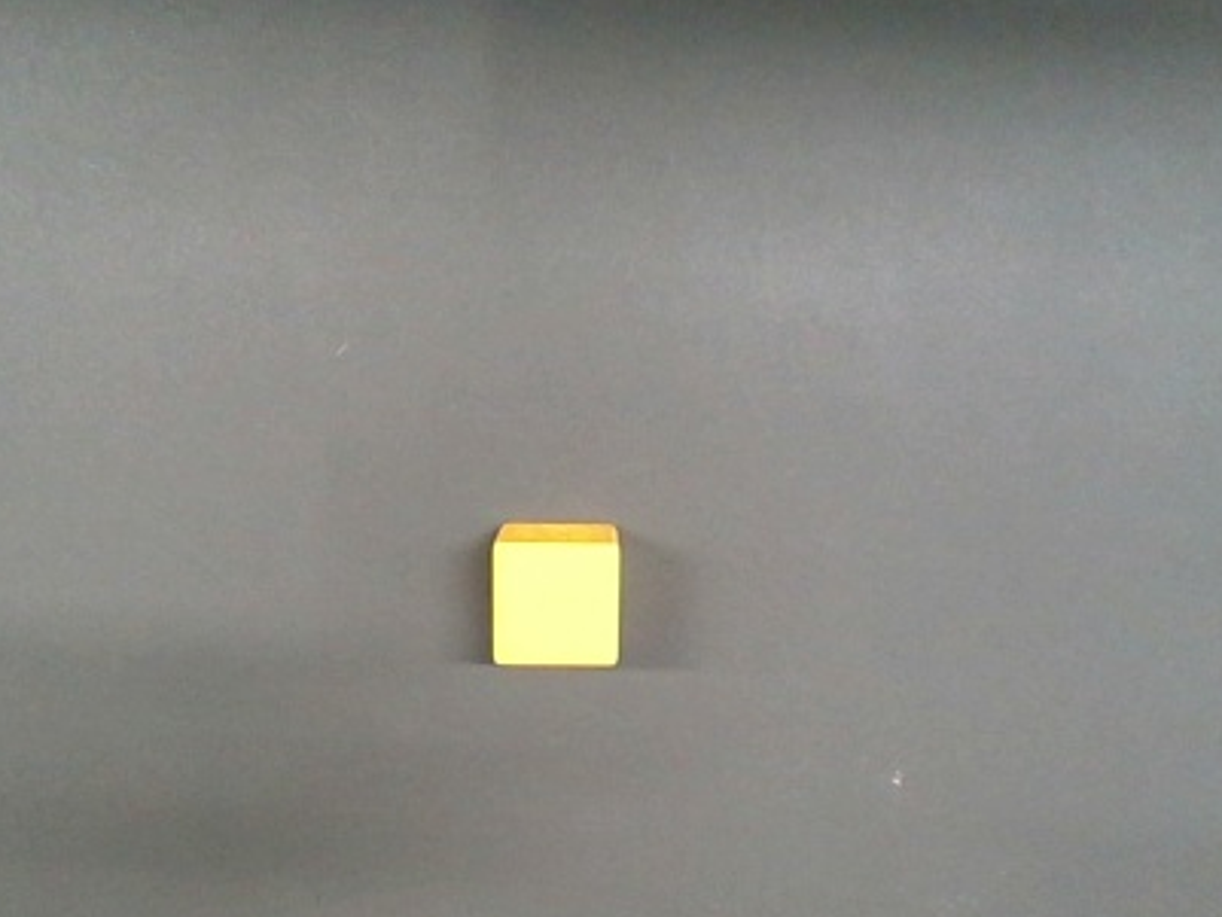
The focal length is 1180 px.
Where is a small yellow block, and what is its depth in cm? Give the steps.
Location: (556, 571)
Opposite edges: (556, 525), (556, 665)
Span in the image = 665 - 525 = 140 px
Physical span ≈ 5.7 cm
Depth = focal length × physical span / span in the image = 1180 × 5.7 / 140 = 48.0 cm
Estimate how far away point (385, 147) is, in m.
0.482
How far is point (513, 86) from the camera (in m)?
0.476
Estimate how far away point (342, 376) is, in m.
0.502
